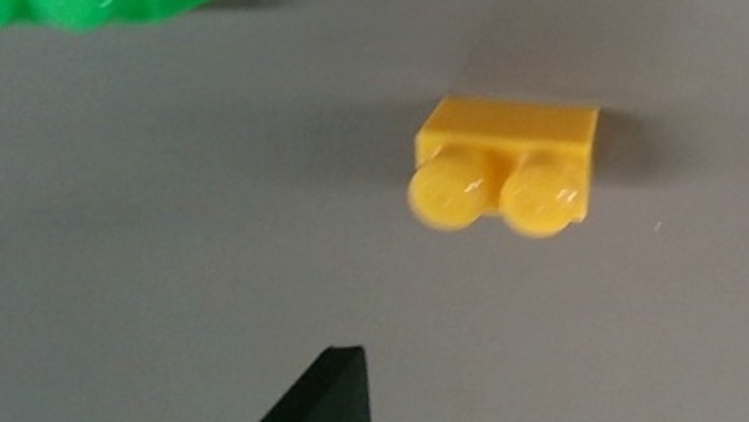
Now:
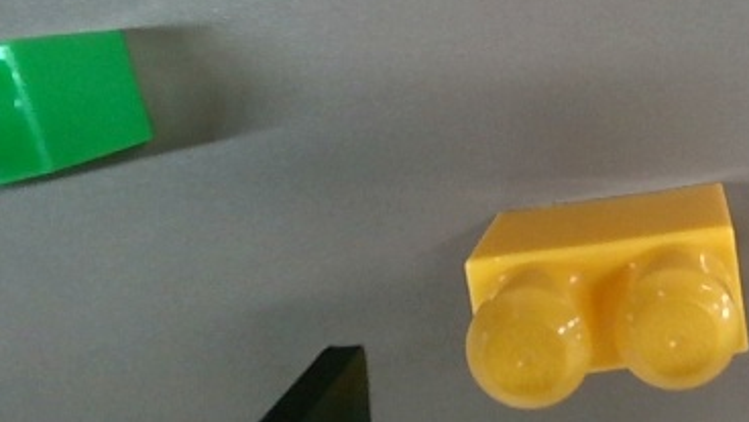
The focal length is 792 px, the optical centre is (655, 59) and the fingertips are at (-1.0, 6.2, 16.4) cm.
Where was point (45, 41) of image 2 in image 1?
out of view
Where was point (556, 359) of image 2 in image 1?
[463, 205]
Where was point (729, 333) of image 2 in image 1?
[571, 209]
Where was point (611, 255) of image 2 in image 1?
[509, 146]
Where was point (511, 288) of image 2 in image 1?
[444, 155]
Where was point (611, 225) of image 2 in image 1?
[515, 124]
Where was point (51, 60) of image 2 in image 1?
out of view
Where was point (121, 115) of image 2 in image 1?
out of view
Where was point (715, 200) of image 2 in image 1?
[588, 121]
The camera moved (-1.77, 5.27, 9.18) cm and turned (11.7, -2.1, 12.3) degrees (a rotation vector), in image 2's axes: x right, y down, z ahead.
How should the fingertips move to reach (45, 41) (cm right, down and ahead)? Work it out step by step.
Same point in image 1: out of view, so can't triangulate
Estimated depth ≈ 18.3 cm
Right of the camera ≈ -14.3 cm
Down from the camera ≈ -0.4 cm
Offset = (right, down, depth) − fingertips = (-14.3, -0.4, 18.3) − (-1.0, 6.2, 16.4) = (-13.3, -6.6, 1.9) cm
Is that point where the fingertips would close? no
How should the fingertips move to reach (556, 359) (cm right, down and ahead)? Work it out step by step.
Same point in image 1: (463, 205)
Lens distortion: small
Without the rotation = (463, 205) rotated by (-11.7, 2.1, -12.3) degrees = (537, 416)
Shift in y = 416 − 359 = 57 px
Pixels from centre = 416 − 59 = 357 px
Depth = (focal length × move down − pixels from centre × move ahead) / shift = (792 × 5.27 − 357 × 9.18) / 57 = (4173.84 − 3277.26) / 57 = 896.58 / 57 = 15.7 cm
Right of the camera = (x − centre x) × depth / focal length = (556 − 655) × 15.7 / 792 = -2.0 cm
Down from the camera = (y − centre y) × depth / focal length = (359 − 59) × 15.7 / 792 = 5.9 cm
Offset = (right, down, depth) − fingertips = (-2.0, 5.9, 15.7) − (-1.0, 6.2, 16.4) = (-1.0, -0.3, -0.7) cm
Is that point where the fingertips would close? yes
